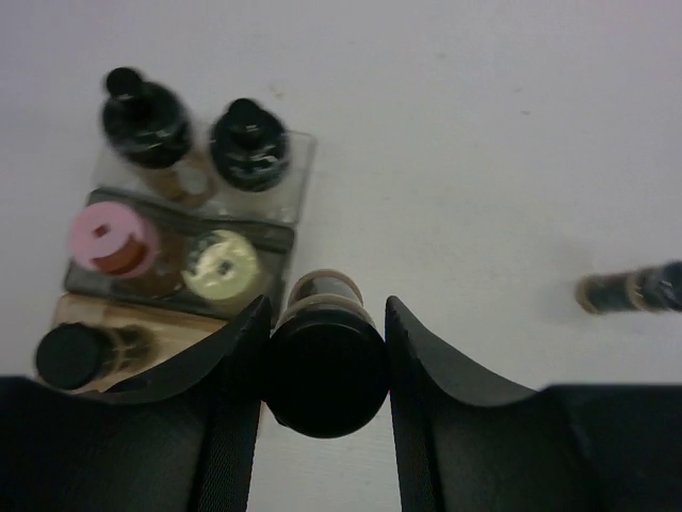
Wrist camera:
which is deeper the spot at (245, 394) or the cream-yellow jar located at (221, 268) -> the cream-yellow jar located at (221, 268)
What distance is there between the spot at (442, 83) and the spot at (159, 21)? -> 29.4 cm
By how much does the camera's distance to the spot at (561, 277) exceed its distance to the black-capped jar located at (325, 368)? -> 29.0 cm
What's the camera depth reading for the spot at (442, 83)? -> 43.4 cm
Does the spot at (159, 21) lie beyond 70 cm of the camera? Return a boolean. -> false
